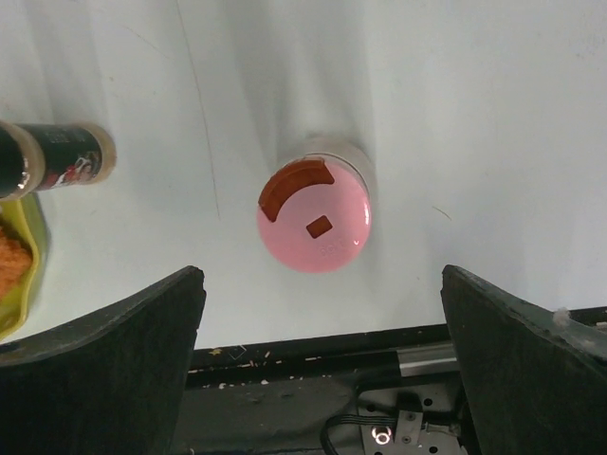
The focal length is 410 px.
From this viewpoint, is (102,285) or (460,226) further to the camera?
(102,285)

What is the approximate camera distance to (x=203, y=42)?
25.6 cm

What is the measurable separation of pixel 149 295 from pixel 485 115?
0.732 ft

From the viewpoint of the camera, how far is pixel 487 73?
0.793 feet

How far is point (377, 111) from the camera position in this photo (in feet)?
0.831

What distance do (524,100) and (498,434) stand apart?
21.2cm

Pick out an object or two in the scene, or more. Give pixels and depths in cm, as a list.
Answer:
- pink-lidded shaker jar (315, 216): 16.4 cm

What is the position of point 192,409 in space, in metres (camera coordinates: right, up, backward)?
(-0.084, -0.139, -0.312)

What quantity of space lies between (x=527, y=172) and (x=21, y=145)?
28.2 cm

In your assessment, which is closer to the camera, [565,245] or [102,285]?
[565,245]

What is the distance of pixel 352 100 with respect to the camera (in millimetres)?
254

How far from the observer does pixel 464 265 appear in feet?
0.883

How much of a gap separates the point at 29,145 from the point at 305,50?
0.158 meters

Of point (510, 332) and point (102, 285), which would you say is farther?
point (102, 285)

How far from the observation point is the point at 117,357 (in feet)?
0.294

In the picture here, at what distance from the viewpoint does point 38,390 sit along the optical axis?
6.6 cm

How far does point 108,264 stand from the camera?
0.295m

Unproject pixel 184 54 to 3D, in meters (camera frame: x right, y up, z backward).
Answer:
(-0.074, 0.108, -0.258)
